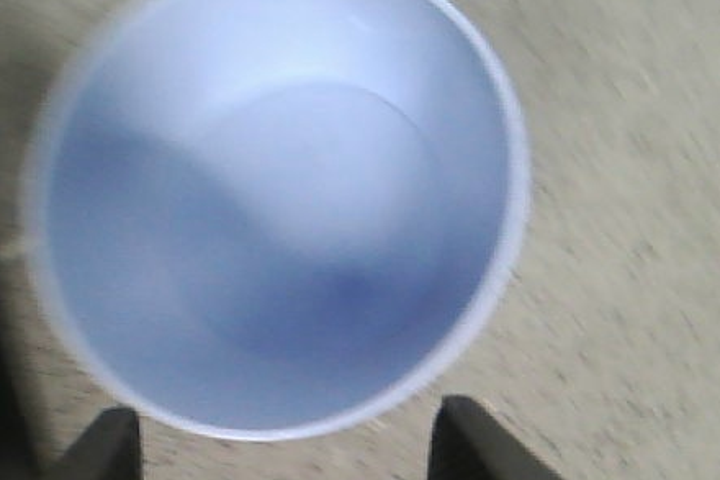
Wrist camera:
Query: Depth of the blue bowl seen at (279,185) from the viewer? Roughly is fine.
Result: about 12 in
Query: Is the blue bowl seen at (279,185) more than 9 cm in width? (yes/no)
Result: yes
